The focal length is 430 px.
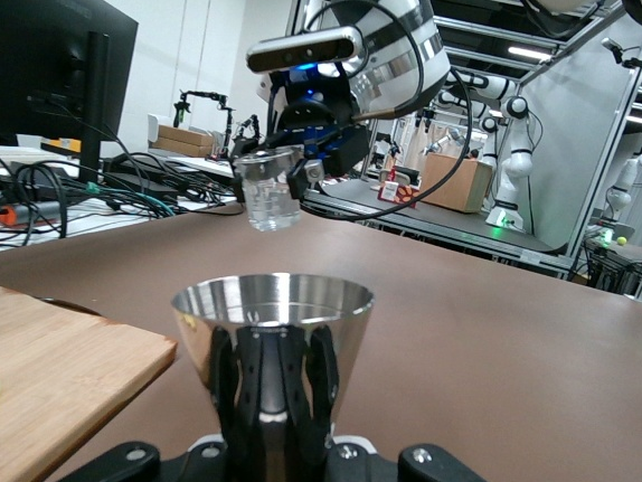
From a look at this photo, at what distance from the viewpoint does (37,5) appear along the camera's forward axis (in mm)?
784

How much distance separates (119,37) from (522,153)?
211.2 centimetres

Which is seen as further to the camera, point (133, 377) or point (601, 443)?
point (601, 443)

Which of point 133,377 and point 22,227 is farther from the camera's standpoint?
point 22,227

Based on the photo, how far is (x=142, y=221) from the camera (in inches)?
31.77

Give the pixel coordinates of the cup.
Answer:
(270, 188)

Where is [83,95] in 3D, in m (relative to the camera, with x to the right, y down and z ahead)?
(-0.525, -0.321, 0.955)

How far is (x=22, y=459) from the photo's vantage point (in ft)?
0.742

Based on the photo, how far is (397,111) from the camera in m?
0.443

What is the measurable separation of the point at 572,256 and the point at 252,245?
5.170 feet

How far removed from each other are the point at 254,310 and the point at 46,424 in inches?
7.88

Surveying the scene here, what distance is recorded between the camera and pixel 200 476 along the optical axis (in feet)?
0.323

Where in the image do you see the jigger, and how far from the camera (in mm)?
[274, 330], 91 mm

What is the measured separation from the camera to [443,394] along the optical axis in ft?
1.442

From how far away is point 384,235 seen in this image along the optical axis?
129.1 cm

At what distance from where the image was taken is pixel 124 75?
1.112m

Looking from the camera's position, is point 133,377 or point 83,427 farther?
point 133,377

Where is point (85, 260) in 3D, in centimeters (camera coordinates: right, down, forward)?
(-31.0, 2.5, 56.4)

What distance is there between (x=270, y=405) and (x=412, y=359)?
440mm
